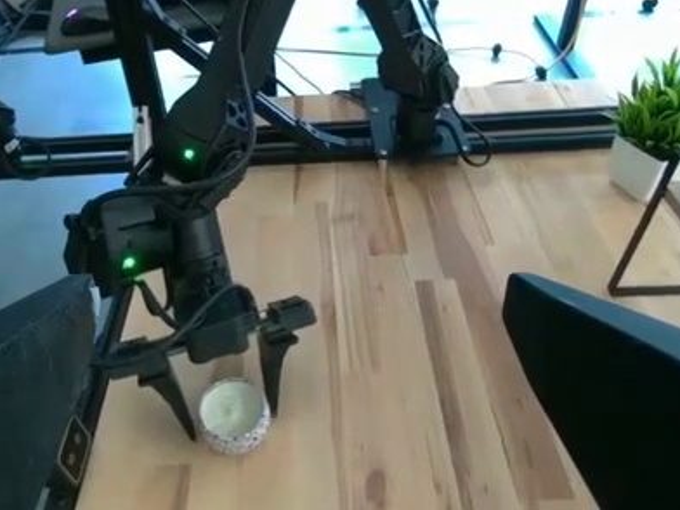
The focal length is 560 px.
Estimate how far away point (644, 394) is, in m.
0.074
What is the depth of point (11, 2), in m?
3.593
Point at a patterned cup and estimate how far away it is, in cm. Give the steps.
Position in the image: (235, 413)
Edge pixels: (235, 379), (235, 453)
Apparent size = 453 - 379 = 74 px
True size: about 6.3 cm
Distance from the camera = focal length * true size / apparent size = 560 * 6.3 / 74 = 47.7 cm
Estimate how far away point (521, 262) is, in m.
0.629
